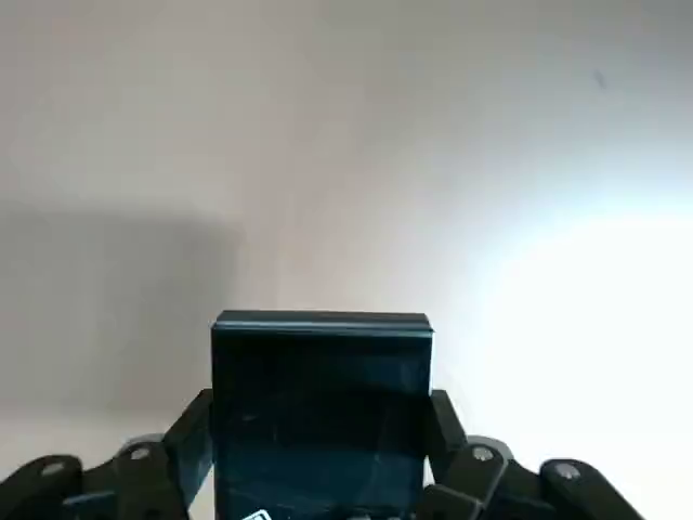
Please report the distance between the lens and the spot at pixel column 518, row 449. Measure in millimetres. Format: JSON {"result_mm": 232}
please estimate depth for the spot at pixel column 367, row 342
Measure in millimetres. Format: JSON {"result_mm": 138}
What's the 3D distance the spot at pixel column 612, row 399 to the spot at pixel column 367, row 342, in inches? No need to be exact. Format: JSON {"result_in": 7}
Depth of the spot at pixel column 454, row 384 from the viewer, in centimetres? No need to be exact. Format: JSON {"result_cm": 22}
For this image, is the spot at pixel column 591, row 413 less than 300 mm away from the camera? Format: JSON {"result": true}
